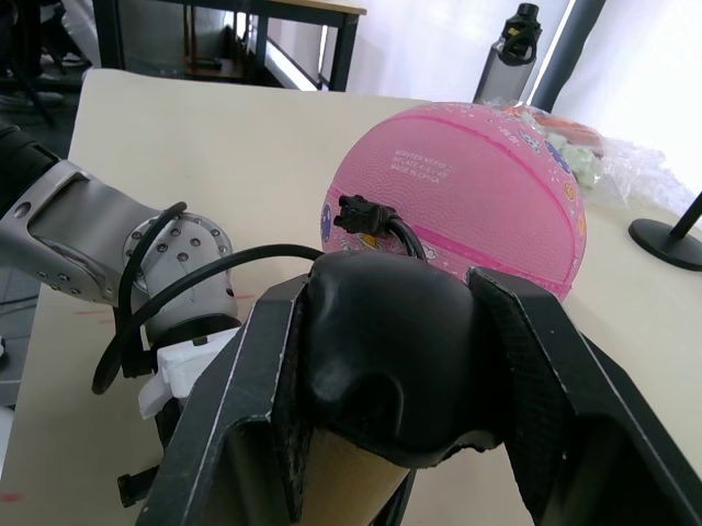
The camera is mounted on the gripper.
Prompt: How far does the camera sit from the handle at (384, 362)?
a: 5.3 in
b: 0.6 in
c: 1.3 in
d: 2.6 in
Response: d

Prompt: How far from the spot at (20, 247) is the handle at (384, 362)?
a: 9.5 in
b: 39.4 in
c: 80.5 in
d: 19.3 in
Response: a

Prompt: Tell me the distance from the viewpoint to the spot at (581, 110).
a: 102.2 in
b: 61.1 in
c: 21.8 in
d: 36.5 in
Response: d

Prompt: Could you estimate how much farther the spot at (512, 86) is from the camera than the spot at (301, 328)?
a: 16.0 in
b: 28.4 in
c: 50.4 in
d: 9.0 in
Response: b

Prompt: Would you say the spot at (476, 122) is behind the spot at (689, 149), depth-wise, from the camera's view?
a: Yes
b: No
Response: b

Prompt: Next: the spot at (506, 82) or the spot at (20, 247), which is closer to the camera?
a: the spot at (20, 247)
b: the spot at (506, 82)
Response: a

